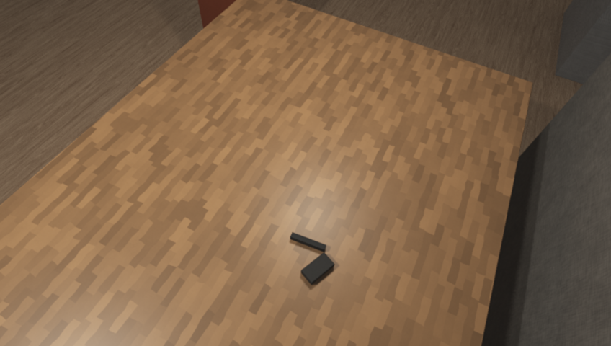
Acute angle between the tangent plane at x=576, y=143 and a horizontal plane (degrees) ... 90°
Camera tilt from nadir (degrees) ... 35°
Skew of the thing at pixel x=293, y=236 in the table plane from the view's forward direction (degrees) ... 74°
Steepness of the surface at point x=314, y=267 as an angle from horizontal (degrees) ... 0°
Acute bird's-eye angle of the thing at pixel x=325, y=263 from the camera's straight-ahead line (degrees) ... 45°
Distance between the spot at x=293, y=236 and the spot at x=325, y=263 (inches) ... 4 inches
